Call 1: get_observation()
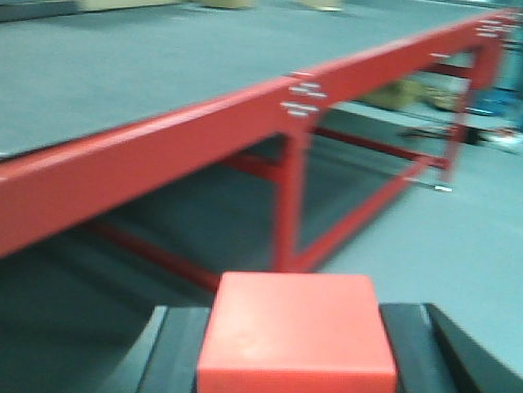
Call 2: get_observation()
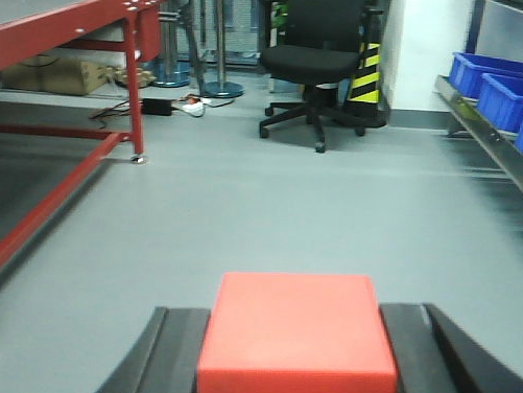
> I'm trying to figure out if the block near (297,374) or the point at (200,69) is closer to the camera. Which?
The block near (297,374).
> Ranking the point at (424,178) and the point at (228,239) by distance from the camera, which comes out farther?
The point at (424,178).
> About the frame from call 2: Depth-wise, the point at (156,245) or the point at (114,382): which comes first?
The point at (114,382).
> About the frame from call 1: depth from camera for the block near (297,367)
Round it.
0.1 m.
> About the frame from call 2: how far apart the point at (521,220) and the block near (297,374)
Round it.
2.3 m.
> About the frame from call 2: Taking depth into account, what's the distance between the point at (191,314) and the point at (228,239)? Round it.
1.9 m.
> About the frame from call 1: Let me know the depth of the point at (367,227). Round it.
2.1 m.
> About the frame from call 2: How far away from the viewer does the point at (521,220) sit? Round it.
2.1 m.
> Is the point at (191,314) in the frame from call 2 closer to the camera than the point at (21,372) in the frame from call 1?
Yes.
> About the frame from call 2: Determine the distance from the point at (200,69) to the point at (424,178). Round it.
1.7 m.
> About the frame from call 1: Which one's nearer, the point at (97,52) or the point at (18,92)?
The point at (18,92).
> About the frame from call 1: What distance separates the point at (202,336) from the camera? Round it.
0.1 m.
